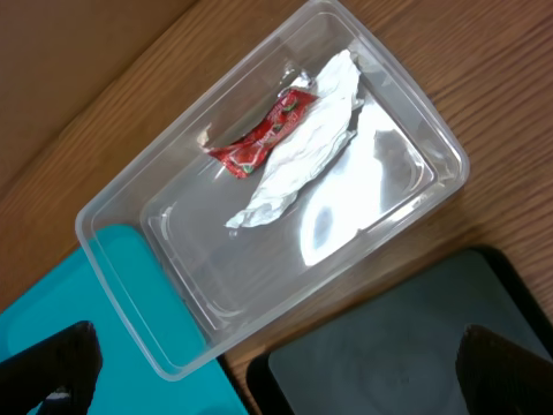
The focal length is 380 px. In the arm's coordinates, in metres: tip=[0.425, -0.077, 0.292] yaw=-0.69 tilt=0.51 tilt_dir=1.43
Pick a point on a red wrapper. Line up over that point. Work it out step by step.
Red wrapper: pixel (242, 156)
Spot straight below the gripper: (360, 239)
Offset right in the picture ≈ -0.120 m
Offset up in the picture ≈ 0.087 m
Picture right, in the arm's axes = (cos(yaw), sin(yaw)) = (cos(-0.69), sin(-0.69)) = (0.771, -0.637)
Picture up, in the arm's axes = (-sin(yaw), cos(yaw)) = (0.637, 0.771)
Move = offset right × picture right + offset up × picture up = -0.120 × (0.771, -0.637) + 0.087 × (0.637, 0.771) = (-0.037, 0.144) m
New position = tip + move = (0.425, -0.077) + (-0.037, 0.144) = (0.388, 0.067) m
Distance to move = √((-0.037)² + 0.144²) = 0.149 m
Lined up before moving (within 0.02 m)? 0.149 ≥ 0.02, so no
